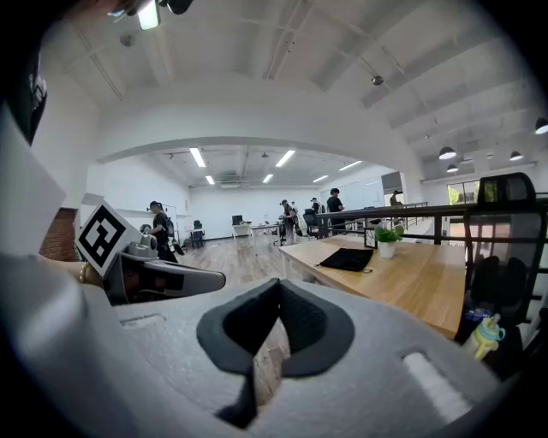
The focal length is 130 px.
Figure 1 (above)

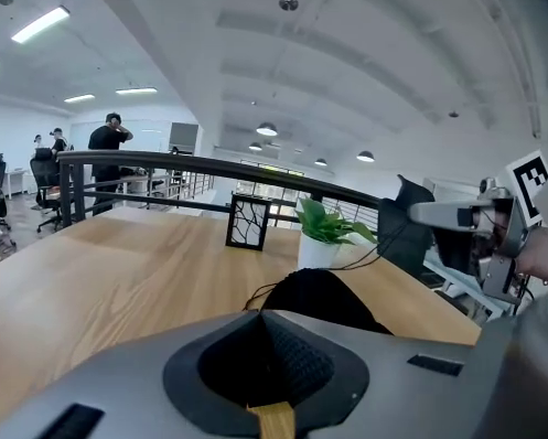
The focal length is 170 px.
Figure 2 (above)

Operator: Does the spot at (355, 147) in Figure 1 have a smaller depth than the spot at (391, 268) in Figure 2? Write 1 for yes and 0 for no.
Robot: 0
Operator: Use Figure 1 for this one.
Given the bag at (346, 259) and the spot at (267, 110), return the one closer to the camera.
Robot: the bag at (346, 259)
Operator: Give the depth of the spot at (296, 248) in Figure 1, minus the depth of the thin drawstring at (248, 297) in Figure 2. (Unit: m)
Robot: 0.83 m
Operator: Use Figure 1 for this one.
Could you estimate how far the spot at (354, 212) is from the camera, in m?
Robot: roughly 1.38 m
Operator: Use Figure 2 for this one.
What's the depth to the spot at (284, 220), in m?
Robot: roughly 0.94 m
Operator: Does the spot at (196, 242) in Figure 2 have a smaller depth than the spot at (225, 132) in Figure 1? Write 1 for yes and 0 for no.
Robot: 1
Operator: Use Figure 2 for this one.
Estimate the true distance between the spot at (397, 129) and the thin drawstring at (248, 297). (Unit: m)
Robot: roughly 6.16 m
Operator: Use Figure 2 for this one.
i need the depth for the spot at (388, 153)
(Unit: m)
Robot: roughly 4.96 m
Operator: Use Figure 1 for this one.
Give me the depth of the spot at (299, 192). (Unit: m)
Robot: roughly 5.98 m
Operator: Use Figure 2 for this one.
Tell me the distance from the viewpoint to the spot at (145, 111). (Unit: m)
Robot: roughly 3.55 m
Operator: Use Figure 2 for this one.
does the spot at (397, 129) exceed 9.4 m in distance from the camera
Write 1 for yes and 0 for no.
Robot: 0
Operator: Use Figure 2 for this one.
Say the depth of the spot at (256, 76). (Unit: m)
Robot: roughly 3.40 m
